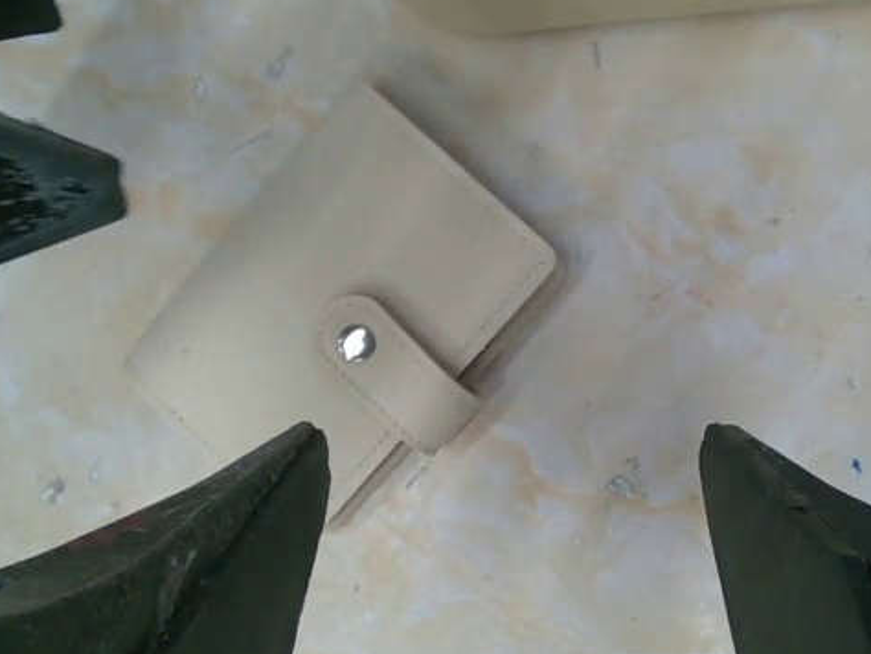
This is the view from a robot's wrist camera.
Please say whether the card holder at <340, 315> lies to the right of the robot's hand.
no
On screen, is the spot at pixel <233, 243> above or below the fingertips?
The spot at pixel <233, 243> appears above the fingertips in the photo.
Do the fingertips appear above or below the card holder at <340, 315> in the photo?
The fingertips appear below the card holder at <340, 315> in the photo.
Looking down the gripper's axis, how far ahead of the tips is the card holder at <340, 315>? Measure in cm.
Around 5.6 cm forward.
